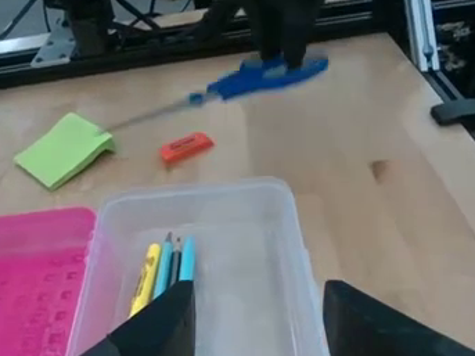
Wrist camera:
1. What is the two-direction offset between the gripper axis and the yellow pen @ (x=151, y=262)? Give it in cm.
Shift 5.7 centimetres to the left and 7.2 centimetres down.
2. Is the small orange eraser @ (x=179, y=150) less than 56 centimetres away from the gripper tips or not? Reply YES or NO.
YES.
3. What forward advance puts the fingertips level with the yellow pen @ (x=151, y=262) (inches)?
Around 7.0 inches forward.
